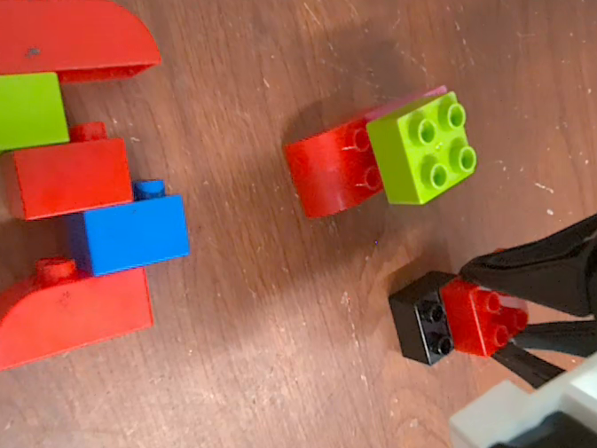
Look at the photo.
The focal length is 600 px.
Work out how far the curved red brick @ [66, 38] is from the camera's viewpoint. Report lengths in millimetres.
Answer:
Around 175 millimetres.
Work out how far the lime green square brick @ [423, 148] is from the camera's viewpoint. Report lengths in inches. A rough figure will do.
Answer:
Around 9 inches.
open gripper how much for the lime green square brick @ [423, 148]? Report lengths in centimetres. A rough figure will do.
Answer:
Around 4 centimetres.
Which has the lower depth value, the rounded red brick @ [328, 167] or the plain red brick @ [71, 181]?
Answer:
The plain red brick.
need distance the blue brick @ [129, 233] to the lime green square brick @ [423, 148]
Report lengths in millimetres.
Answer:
Around 108 millimetres.
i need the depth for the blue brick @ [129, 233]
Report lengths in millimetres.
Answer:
Around 187 millimetres.
